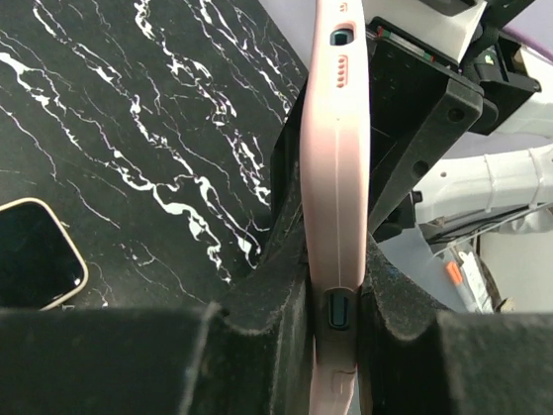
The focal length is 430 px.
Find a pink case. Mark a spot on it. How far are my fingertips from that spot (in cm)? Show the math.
Where the fingertips would meet: at (333, 232), depth ~ 14.9 cm
Pink case: at (334, 138), depth ~ 8.3 cm
Ahead = object depth - fingertip depth = 8.3 - 14.9 = -6.6 cm
Right of the fingertips ~ 0.1 cm
Down from the fingertips ~ -2.6 cm
Total distance = sqrt(ahead**2 + right**2 + down**2) = sqrt((-6.6)**2 + 0.1**2 + (-2.6)**2) = 7.1 cm
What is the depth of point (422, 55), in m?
0.20
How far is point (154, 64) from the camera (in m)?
0.44
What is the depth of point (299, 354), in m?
0.08
